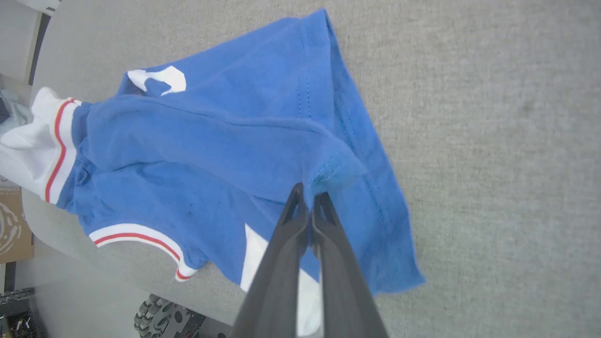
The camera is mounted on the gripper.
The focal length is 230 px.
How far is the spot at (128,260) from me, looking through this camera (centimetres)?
25.3 centimetres
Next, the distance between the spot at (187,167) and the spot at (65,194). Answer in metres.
0.205 metres
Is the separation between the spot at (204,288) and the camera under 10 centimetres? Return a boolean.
false
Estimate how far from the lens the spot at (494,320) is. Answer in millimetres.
115 millimetres
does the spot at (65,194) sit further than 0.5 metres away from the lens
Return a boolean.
false
